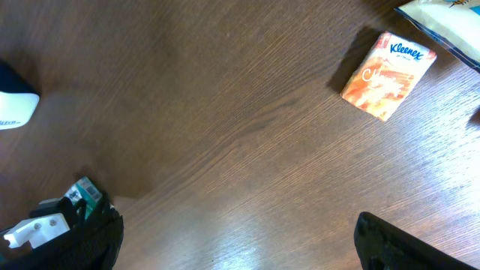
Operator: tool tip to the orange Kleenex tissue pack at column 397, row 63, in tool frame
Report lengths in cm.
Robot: 15.3 centimetres right, then 3.7 centimetres up, then 17.0 centimetres forward
